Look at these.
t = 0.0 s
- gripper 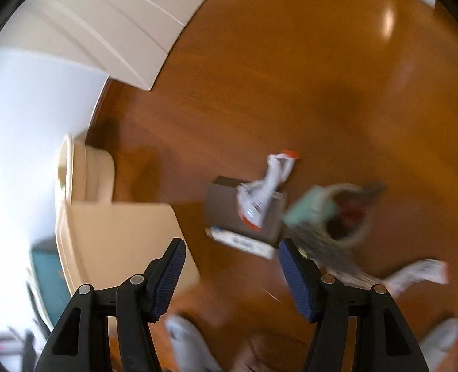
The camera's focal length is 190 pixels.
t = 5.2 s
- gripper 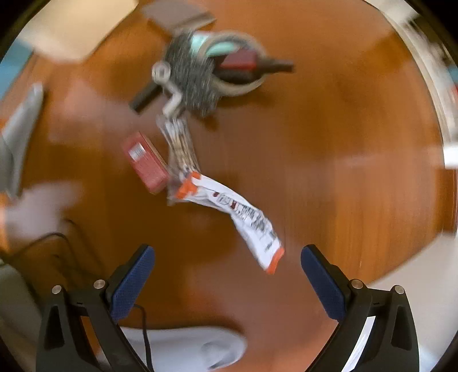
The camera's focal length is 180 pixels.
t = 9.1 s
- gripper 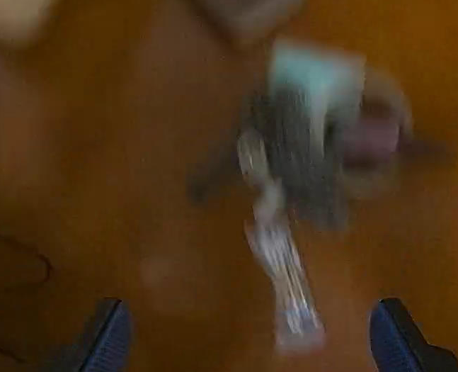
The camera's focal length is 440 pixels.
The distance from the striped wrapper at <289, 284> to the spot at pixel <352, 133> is 14 cm.
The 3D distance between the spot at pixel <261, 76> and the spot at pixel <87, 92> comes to 16 cm.
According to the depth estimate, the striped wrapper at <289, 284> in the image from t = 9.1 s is 37 cm from the camera.
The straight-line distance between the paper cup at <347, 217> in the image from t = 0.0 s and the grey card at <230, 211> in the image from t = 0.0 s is 19 cm.
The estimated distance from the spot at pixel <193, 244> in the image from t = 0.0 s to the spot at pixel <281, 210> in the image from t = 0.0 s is 21 cm.
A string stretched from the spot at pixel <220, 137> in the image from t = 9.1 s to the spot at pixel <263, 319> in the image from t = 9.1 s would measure 16 cm.
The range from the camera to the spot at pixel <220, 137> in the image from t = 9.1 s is 38 cm.
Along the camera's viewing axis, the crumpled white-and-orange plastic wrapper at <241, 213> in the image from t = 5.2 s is 21 cm out.
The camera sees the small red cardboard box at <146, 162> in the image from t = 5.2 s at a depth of 20 cm.
